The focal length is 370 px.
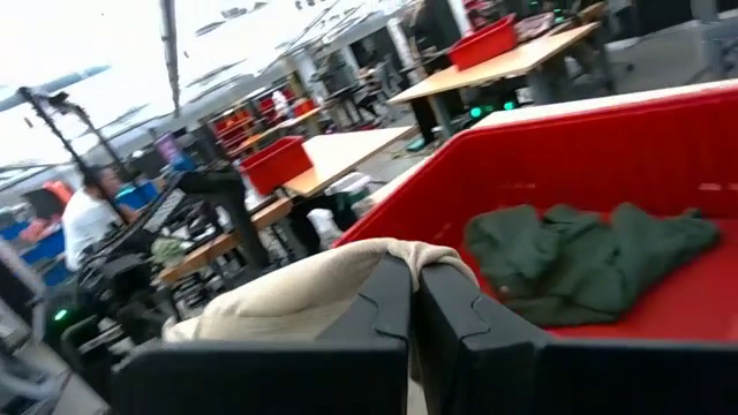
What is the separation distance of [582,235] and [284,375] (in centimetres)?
67.0

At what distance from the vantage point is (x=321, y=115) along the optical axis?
4165mm

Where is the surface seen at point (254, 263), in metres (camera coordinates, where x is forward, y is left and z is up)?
(0.823, 0.243, -0.125)

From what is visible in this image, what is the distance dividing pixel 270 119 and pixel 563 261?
13.175ft

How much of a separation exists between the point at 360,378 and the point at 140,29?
434.2 centimetres

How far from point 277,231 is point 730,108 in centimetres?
147.3

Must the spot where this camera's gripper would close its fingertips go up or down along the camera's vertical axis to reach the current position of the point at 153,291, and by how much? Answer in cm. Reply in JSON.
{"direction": "down", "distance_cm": 11.0}

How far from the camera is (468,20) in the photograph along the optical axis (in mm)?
3330

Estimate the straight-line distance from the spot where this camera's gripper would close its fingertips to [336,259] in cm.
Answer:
2.4

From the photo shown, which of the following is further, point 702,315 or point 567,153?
point 567,153

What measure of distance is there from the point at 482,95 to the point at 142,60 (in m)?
3.171

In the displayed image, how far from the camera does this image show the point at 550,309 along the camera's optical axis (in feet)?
1.837

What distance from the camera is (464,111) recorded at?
9.660ft

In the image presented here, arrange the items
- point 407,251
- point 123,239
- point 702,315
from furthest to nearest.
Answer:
point 123,239, point 702,315, point 407,251

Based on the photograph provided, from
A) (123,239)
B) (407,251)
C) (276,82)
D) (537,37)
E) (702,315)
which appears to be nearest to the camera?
(407,251)

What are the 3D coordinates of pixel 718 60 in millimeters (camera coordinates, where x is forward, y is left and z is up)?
(2647, -2543, 1048)

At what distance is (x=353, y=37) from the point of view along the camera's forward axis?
13.848 feet

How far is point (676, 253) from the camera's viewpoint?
1.728 ft

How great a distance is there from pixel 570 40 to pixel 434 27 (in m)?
1.399

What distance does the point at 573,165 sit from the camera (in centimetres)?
66.7

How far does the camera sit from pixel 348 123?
420.1cm

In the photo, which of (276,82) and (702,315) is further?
(276,82)

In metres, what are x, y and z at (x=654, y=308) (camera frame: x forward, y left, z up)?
(0.503, -0.397, -0.139)

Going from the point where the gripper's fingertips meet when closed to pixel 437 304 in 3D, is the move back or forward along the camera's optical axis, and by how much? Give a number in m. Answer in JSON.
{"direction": "back", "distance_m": 0.037}

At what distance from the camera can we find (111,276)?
561mm

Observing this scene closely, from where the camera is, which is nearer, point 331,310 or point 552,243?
point 331,310

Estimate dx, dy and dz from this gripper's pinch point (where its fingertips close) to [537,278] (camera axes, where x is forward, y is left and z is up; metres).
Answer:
(0.453, -0.253, -0.090)
